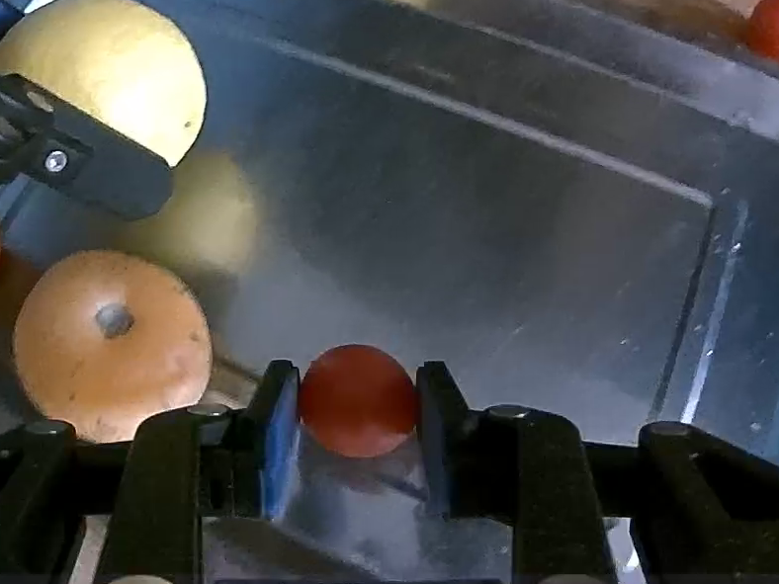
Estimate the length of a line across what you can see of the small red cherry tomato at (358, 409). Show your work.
True size ≈ 2.2 cm
Endpoints: (358, 345), (358, 458)
Size in pixels = 458 - 345 = 113 px
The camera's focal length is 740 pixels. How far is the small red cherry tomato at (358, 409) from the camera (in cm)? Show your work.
Distance = focal length × true size / size in pixels = 740 × 2.2 / 113 = 14.4 cm
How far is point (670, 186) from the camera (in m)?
0.20
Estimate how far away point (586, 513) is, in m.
0.07
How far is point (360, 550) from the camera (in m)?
0.17
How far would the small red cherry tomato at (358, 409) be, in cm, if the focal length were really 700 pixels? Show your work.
Distance = focal length × true size / size in pixels = 700 × 2.2 / 113 = 13.6 cm
